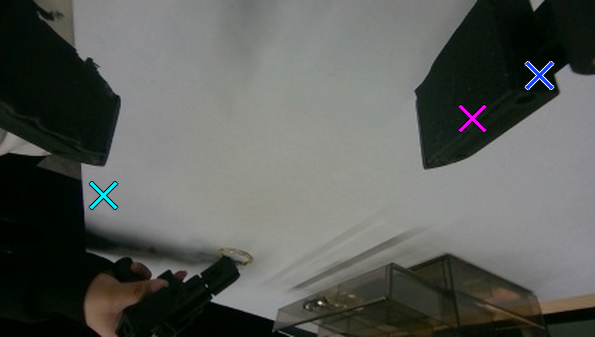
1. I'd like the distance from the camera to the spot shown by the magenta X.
about 6.7 cm
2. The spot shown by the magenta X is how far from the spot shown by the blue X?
about 1.4 cm
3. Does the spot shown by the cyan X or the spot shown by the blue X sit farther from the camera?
the spot shown by the cyan X
